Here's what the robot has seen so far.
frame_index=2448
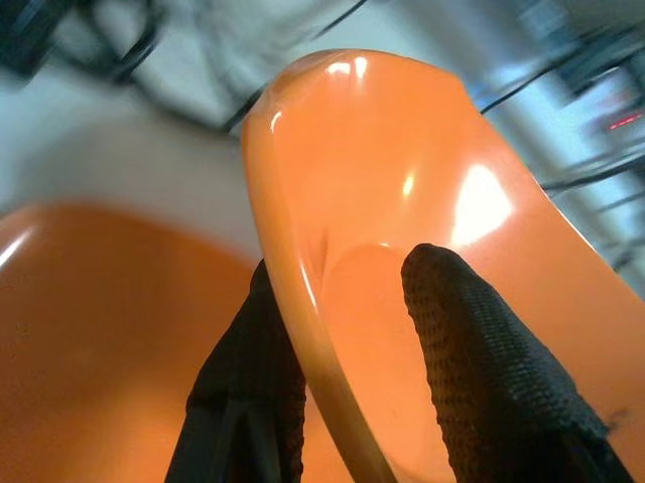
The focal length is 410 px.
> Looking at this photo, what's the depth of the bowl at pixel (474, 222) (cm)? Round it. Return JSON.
{"answer_cm": 19}
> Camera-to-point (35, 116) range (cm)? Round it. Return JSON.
{"answer_cm": 22}
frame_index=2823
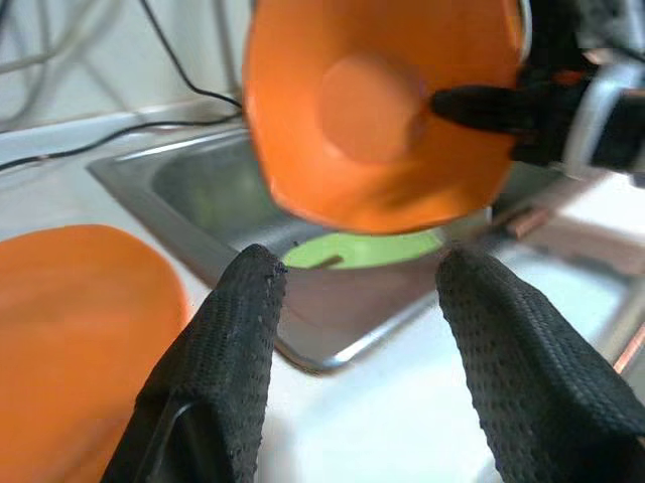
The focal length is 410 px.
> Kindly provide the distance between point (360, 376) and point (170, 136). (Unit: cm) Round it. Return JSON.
{"answer_cm": 48}
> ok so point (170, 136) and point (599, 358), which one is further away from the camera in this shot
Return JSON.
{"answer": "point (170, 136)"}
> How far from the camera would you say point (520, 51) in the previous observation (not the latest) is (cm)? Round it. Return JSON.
{"answer_cm": 40}
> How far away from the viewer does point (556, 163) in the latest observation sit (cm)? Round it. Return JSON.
{"answer_cm": 23}
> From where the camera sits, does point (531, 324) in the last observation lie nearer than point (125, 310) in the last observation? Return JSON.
{"answer": true}
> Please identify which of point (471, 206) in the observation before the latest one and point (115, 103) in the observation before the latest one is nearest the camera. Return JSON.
{"answer": "point (471, 206) in the observation before the latest one"}
